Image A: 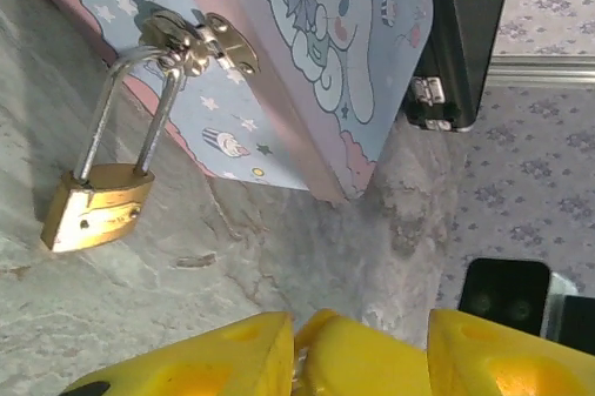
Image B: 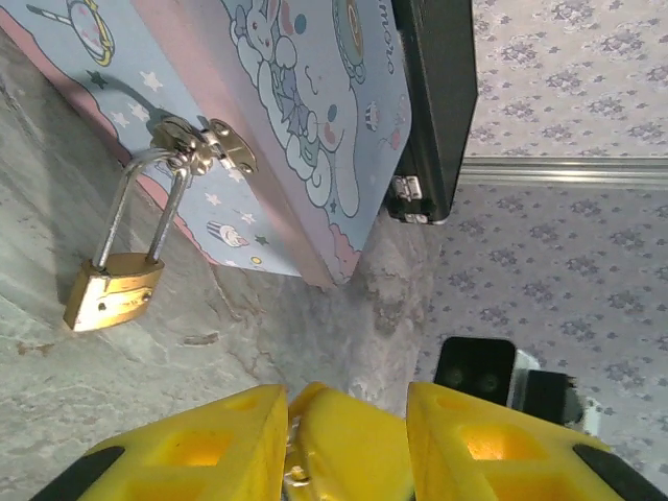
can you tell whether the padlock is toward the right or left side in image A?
Left

